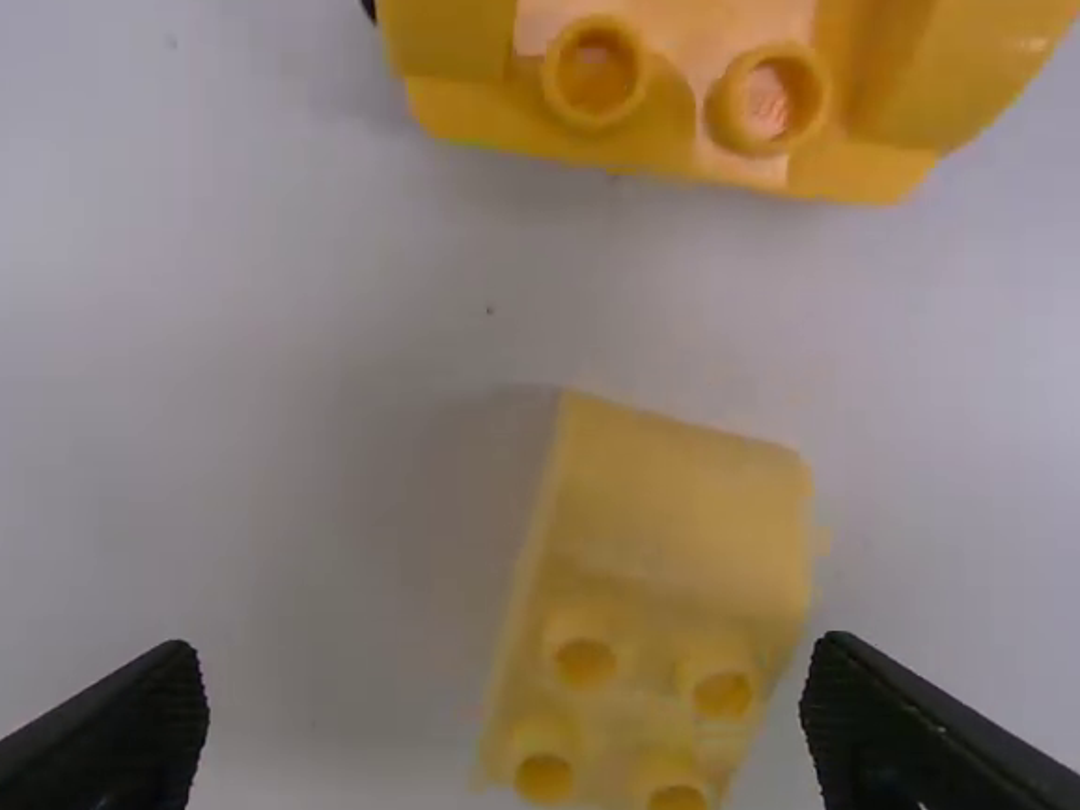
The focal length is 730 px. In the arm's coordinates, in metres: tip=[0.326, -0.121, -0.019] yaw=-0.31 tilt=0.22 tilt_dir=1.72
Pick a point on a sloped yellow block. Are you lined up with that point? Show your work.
Sloped yellow block: pixel (655, 577)
Going straight down, the gripper lands at: (506, 678)
Offset right in the image ≈ 0.018 m
Offset up in the image ≈ 0.020 m
Image right, in the arm's axes = (cos(yaw), sin(yaw)) = (cos(-0.31), sin(-0.31)) = (0.952, -0.305)
Image up, in the arm's axes = (-sin(yaw), cos(yaw)) = (0.305, 0.952)
Move = offset right × image right + offset up × image up = 0.018 × (0.952, -0.305) + 0.020 × (0.305, 0.952) = (0.023, 0.014) m
Target = tip + move = (0.326, -0.121) + (0.023, 0.014) = (0.349, -0.107) m
Length of the move = √(0.023² + 0.014²) = 0.027 m
Lined up (within 0.02 m)? 0.027 ≥ 0.02, so no
